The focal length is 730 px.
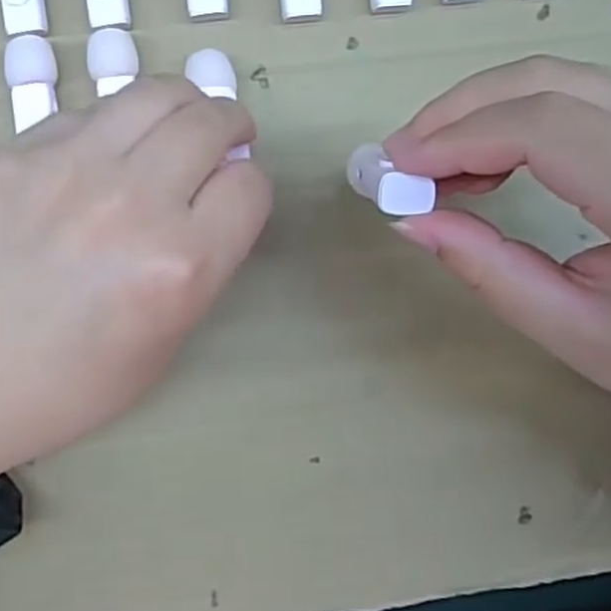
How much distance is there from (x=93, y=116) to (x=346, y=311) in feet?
0.439

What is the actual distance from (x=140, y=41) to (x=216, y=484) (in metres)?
0.175

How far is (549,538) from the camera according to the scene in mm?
318

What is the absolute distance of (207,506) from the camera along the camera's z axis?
29.3 centimetres

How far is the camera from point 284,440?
0.298 meters

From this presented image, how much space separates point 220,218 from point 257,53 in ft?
0.394

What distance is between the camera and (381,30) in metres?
0.294

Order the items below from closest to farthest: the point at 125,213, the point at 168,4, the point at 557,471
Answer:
the point at 125,213 → the point at 168,4 → the point at 557,471

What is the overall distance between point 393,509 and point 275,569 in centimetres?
5.0

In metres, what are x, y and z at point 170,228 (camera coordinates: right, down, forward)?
(-0.035, -0.020, 0.186)

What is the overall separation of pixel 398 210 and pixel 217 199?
0.052 m

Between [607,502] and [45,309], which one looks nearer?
[45,309]

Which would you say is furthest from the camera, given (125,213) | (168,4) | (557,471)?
(557,471)

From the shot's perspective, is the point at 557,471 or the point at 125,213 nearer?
the point at 125,213

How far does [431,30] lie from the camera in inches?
11.67

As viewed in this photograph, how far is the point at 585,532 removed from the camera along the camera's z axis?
322mm

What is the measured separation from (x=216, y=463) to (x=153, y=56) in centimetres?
16.0

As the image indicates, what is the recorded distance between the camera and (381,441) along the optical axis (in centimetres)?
30.3

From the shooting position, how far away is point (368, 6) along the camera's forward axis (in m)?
0.293

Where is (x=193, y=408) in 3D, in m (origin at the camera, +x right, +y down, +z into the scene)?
(-0.044, 0.038, 0.288)

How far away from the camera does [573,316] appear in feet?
0.661

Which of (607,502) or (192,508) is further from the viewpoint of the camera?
(607,502)

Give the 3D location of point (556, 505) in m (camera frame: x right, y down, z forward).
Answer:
(0.094, 0.074, 0.317)
